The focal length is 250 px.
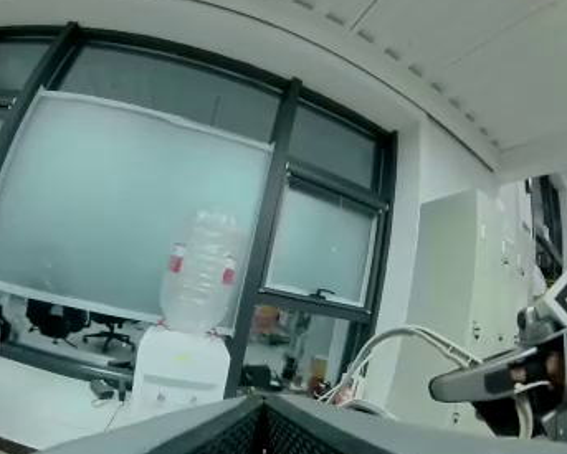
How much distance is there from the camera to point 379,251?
1.806m

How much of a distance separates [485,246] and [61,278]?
2.364 m

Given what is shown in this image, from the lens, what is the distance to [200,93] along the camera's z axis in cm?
163.4

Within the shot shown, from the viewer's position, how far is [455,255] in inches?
50.29

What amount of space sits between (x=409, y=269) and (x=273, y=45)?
5.698ft

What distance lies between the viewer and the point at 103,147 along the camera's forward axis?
50.67 inches

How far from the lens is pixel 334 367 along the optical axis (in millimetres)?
1747

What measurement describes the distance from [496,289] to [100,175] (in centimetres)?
239.0

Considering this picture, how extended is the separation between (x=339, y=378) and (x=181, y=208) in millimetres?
1694

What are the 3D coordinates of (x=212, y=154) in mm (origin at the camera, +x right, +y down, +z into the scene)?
(-435, -464, 1533)

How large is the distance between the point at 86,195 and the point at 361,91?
77.43 inches

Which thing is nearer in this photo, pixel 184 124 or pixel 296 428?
pixel 296 428

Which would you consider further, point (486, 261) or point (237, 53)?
point (237, 53)

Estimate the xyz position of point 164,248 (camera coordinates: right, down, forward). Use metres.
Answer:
(-0.670, 0.106, 1.316)

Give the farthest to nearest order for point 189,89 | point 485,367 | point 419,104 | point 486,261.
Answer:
point 419,104
point 189,89
point 486,261
point 485,367

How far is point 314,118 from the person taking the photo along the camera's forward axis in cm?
196.6

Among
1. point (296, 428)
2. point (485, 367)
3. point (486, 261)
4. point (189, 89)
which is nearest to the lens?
point (296, 428)

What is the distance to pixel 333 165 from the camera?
1.940 meters

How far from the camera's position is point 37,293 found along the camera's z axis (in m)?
0.982

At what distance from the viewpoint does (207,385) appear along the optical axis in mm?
688

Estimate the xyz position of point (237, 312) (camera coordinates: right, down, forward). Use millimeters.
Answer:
(-263, 487, 1343)

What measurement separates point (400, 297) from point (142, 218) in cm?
167.5

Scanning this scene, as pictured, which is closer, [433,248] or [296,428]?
[296,428]
